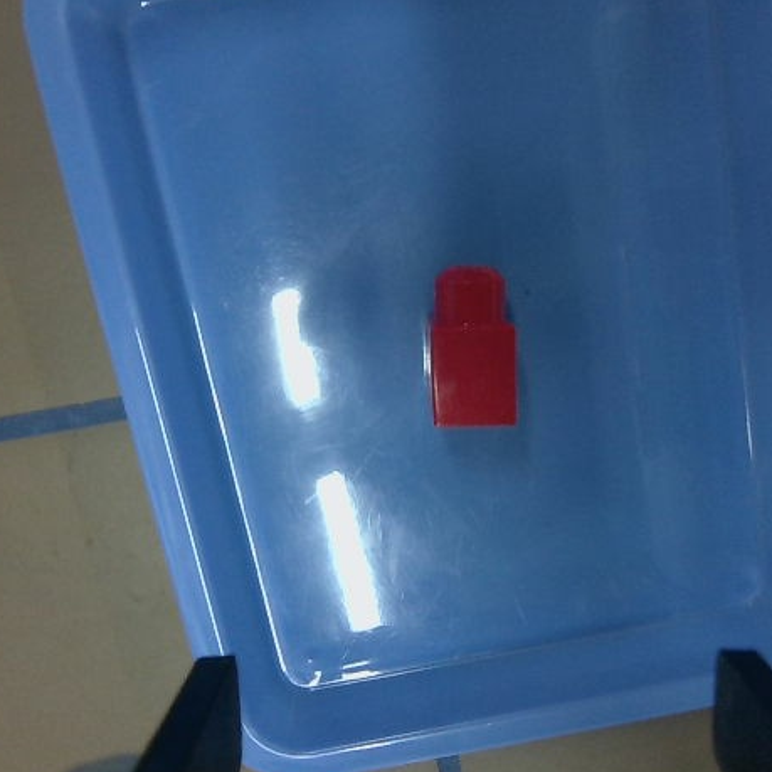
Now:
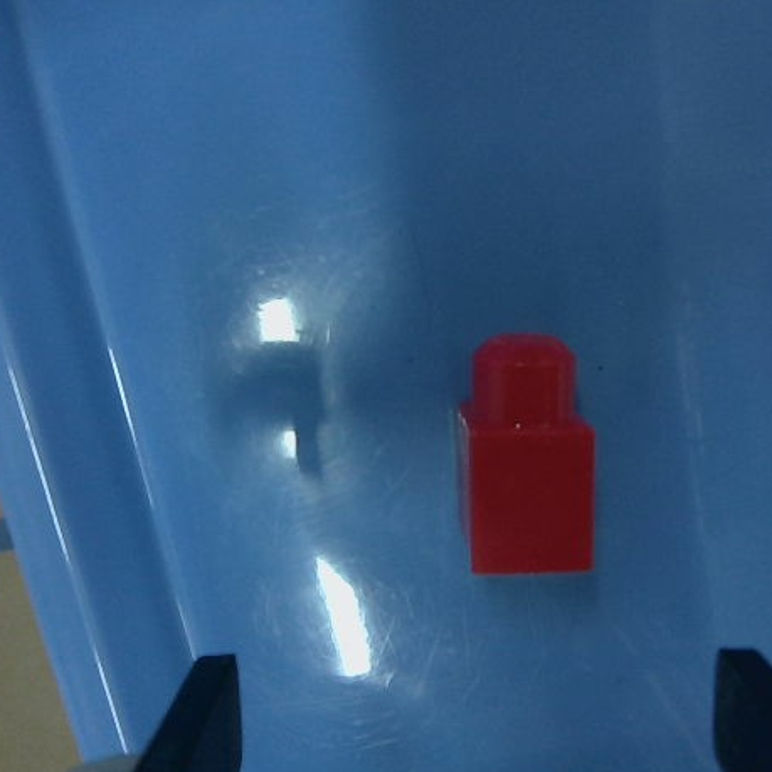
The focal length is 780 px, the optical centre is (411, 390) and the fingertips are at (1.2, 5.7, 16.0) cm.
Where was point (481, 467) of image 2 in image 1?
[439, 351]
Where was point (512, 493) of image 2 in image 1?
[460, 369]
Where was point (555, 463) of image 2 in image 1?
[489, 349]
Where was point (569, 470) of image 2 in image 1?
[498, 354]
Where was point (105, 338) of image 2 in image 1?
[182, 271]
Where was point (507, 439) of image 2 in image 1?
[456, 333]
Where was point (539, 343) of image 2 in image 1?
[481, 271]
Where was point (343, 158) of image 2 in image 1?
[348, 145]
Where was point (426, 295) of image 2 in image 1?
[404, 240]
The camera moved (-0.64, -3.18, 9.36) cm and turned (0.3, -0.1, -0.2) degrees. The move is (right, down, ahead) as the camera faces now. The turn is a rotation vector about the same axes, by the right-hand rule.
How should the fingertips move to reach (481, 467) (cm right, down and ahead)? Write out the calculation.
Same point in image 1: (439, 351)
Lens distortion: small
With the camera's turn undone = (439, 351) rotated by (-0.3, 0.1, 0.2) degrees = (440, 355)
Parallax in y = 355 − 467 = -112 px
Pixels from centre = 355 − 390 = -35 px
Depth = (focal length × move down − pixels from centre × move ahead) ÷ parallax = (780 × (-3.18) − (-35) × 9.36) ÷ (-112) = (-2480.4 − (-327.6)) ÷ (-112) = -2152.8 ÷ (-112) = 19.2 cm
Right of the camera = (x − centre x) × depth ÷ focal length = (481 − 411) × 19.2 ÷ 780 = 1.7 cm
Down from the camera = (y − centre y) × depth ÷ focal length = (467 − 390) × 19.2 ÷ 780 = 1.9 cm
Offset = (right, down, depth) − fingertips = (1.7, 1.9, 19.2) − (1.2, 5.7, 16.0) = (0.5, -3.8, 3.2) cm
Between the fingers? no
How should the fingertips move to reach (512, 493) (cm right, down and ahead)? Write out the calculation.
Same point in image 1: (460, 369)
Lens distortion: small
With the camera's turn undone = (460, 369) rotated by (-0.3, 0.1, 0.2) degrees = (461, 373)
Parallax in y = 373 − 493 = -120 px
Pixels from centre = 373 − 390 = -17 px
Depth = (focal length × move down − pixels from centre × move ahead) ÷ parallax = (780 × (-3.18) − (-17) × 9.36) ÷ (-120) = (-2480.4 − (-159.12)) ÷ (-120) = -2321.28 ÷ (-120) = 19.3 cm
Right of the camera = (x − centre x) × depth ÷ focal length = (512 − 411) × 19.3 ÷ 780 = 2.5 cm
Down from the camera = (y − centre y) × depth ÷ focal length = (493 − 390) × 19.3 ÷ 780 = 2.5 cm
Offset = (right, down, depth) − fingertips = (2.5, 2.5, 19.3) − (1.2, 5.7, 16.0) = (1.3, -3.2, 3.3) cm
Between the fingers? no
